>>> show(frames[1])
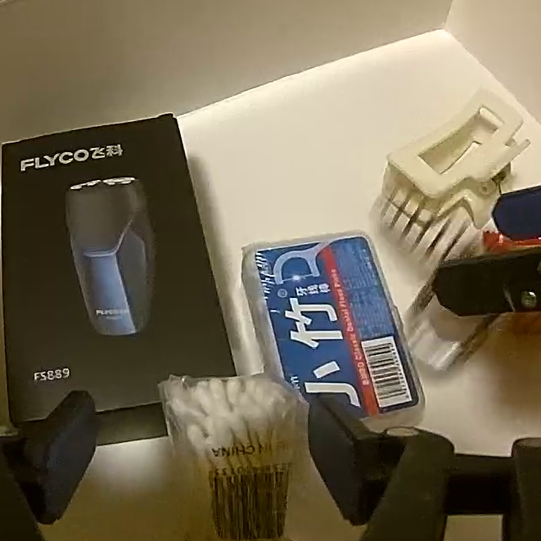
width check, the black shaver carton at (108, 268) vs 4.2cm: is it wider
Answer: Yes
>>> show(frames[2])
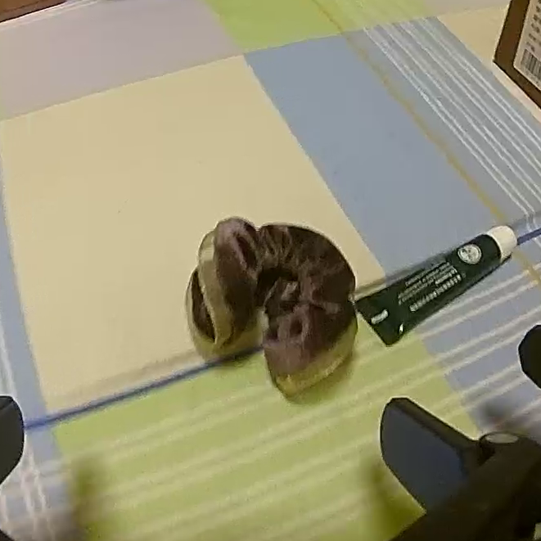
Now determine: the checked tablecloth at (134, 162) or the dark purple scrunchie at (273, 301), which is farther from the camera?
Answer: That would be the checked tablecloth.
